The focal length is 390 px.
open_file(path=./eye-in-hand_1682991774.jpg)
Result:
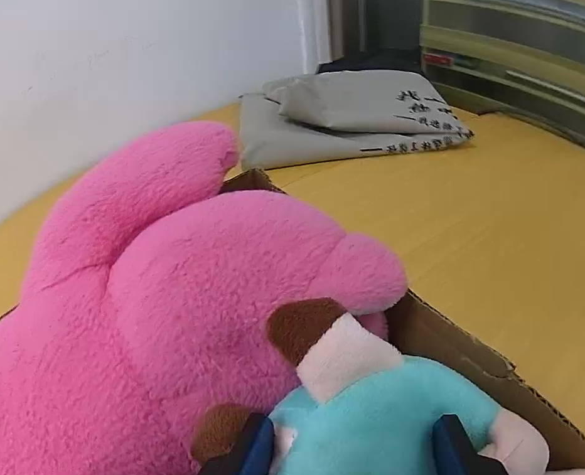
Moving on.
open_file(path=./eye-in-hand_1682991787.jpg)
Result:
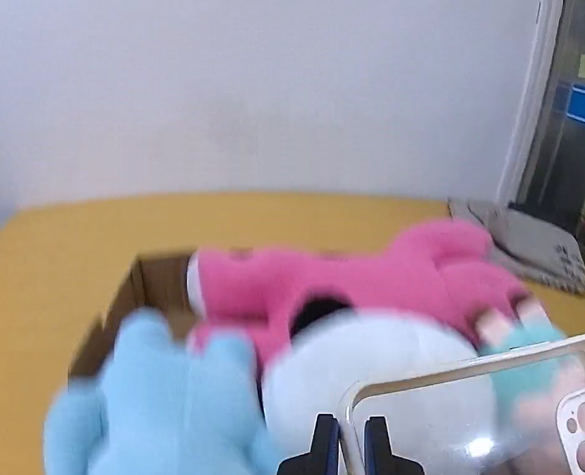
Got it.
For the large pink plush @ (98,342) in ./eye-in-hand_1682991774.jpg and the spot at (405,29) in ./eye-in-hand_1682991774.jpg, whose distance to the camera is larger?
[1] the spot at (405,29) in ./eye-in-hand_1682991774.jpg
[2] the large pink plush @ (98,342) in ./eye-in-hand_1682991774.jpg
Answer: [1]
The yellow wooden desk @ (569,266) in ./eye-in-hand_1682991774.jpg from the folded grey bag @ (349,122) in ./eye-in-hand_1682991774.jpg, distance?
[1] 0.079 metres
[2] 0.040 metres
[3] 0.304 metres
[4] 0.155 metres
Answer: [3]
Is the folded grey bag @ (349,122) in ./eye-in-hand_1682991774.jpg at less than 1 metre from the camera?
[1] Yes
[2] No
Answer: [1]
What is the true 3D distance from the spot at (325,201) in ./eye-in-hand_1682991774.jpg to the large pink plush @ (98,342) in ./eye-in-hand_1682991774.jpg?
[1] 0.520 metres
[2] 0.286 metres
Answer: [2]
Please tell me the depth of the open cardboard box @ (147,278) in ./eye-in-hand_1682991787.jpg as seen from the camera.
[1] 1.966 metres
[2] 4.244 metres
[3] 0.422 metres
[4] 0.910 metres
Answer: [3]
